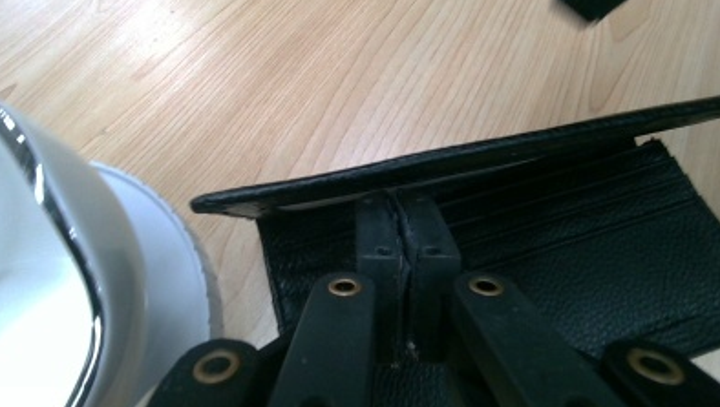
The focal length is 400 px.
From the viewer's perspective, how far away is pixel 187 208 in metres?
0.175

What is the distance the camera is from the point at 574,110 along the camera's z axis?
0.681ft

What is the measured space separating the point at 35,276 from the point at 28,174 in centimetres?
8.2

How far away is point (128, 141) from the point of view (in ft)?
0.621

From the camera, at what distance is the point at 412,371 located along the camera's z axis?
138 millimetres

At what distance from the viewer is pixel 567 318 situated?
0.152 m

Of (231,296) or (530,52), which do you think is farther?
(530,52)

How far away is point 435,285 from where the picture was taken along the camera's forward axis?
78 mm

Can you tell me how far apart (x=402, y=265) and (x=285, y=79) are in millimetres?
159

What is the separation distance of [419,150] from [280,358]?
0.144 meters

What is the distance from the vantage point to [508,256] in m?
0.165

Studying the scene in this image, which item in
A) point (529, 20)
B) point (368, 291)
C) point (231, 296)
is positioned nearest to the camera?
point (368, 291)

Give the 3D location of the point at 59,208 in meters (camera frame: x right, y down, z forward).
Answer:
(-0.065, 0.001, 0.083)

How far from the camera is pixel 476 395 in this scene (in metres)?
0.068

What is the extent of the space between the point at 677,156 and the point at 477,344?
0.647 ft

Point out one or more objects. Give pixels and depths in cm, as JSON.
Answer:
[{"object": "black case", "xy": [547, 245], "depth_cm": 16.8}]

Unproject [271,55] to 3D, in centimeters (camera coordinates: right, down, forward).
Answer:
(-4.9, -8.2, 21.6)

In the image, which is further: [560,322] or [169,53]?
[169,53]
